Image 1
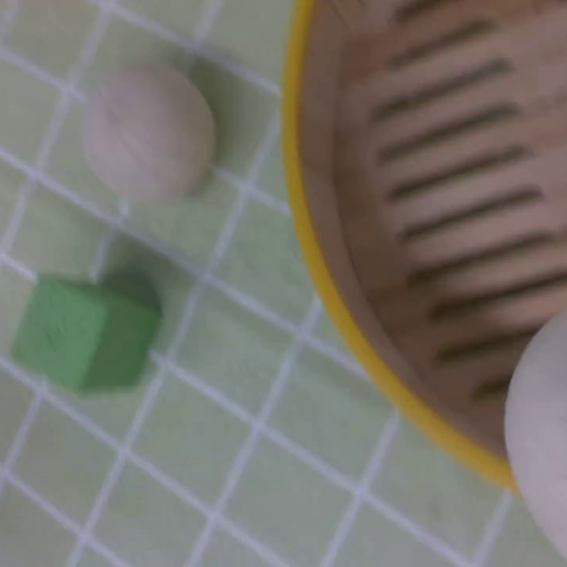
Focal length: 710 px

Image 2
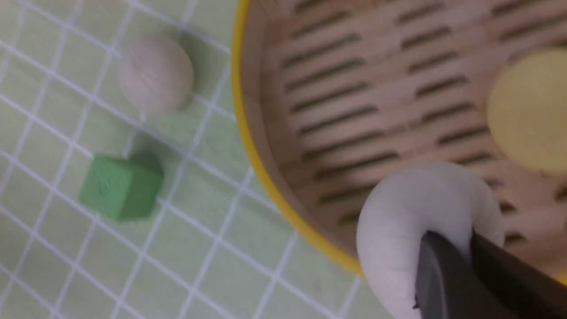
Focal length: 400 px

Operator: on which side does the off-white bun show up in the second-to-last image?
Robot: Left
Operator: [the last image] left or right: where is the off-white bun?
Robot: Left
